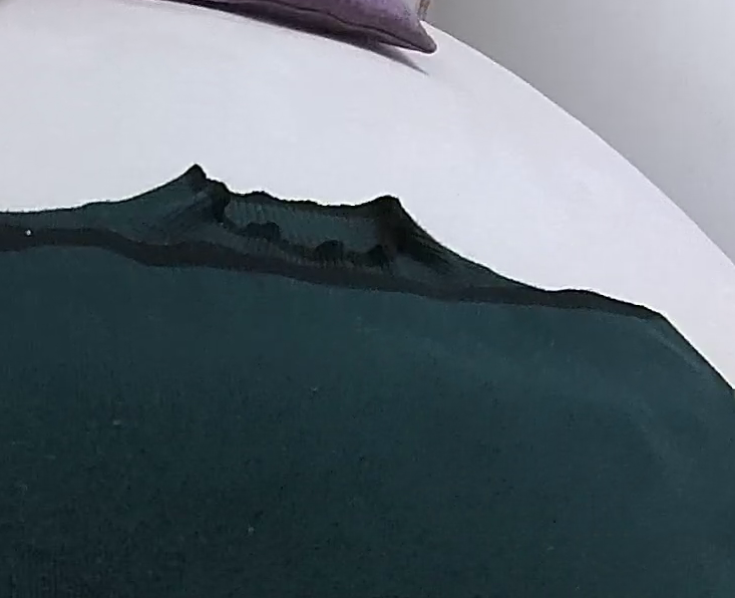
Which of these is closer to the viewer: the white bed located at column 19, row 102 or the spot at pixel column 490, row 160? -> the white bed located at column 19, row 102
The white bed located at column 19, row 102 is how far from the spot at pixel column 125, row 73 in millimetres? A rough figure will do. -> 101 mm
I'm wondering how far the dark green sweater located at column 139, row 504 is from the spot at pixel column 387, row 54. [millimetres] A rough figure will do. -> 756 mm
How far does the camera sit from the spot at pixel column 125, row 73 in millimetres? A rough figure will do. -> 396 mm
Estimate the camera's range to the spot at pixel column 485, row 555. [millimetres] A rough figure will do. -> 153 mm
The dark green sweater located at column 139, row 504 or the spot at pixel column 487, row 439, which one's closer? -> the dark green sweater located at column 139, row 504
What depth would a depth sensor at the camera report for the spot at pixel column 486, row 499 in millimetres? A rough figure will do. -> 168 mm
